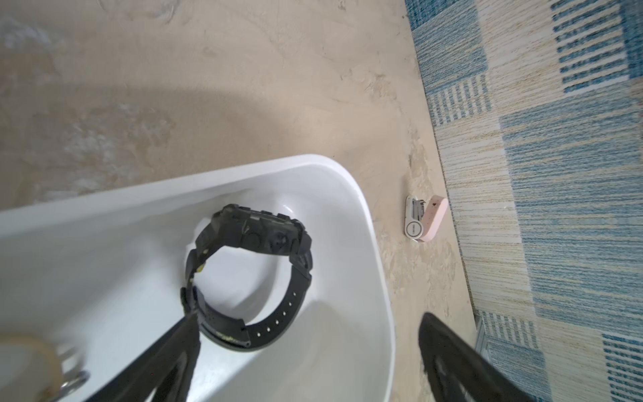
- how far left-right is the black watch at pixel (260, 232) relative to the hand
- Something like 2.6 cm to the left.
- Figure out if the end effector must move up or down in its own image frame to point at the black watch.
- The gripper should go up.
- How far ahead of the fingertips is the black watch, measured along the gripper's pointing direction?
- Approx. 3.4 cm.
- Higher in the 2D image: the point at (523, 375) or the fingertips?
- In the 2D image, the fingertips appear higher than the point at (523, 375).
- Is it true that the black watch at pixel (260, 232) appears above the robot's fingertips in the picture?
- Yes.
